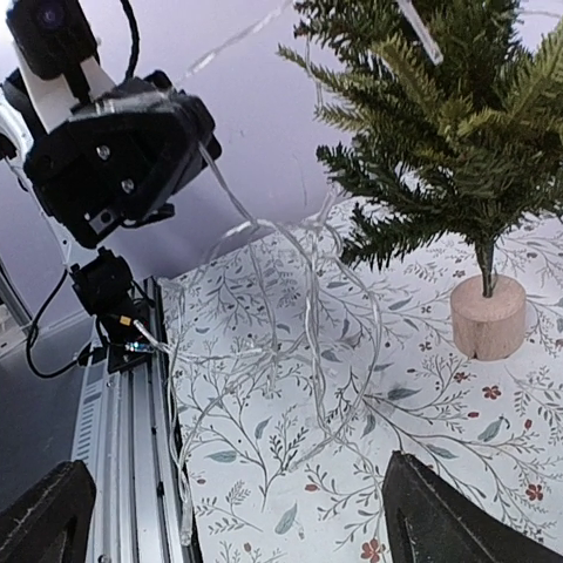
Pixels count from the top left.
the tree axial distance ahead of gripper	145 mm
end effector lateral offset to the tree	Right by 137 mm
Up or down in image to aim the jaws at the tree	Up
